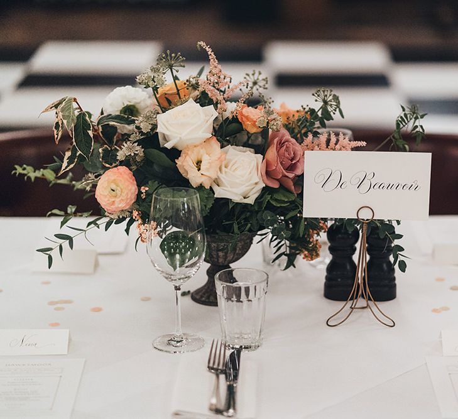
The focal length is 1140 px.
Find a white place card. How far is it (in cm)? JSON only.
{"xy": [366, 184], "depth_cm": 152.1}
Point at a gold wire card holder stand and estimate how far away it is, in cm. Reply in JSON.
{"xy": [361, 284], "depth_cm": 158.3}
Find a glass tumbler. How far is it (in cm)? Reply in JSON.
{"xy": [242, 306], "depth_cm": 145.7}
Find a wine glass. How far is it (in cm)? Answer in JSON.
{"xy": [177, 253], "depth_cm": 143.6}
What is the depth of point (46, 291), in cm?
167.8
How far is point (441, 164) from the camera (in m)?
2.167
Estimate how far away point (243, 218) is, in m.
1.537
